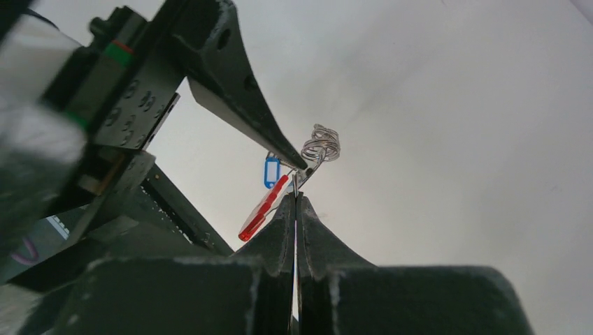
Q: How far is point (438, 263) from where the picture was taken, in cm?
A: Depth: 47.1cm.
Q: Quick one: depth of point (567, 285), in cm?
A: Approximately 48.3cm.
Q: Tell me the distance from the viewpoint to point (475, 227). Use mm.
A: 479mm.
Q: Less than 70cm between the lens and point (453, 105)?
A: yes
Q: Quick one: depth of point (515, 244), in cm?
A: It's 48.2cm away.
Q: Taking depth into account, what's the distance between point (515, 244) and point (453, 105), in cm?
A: approx 24.6cm
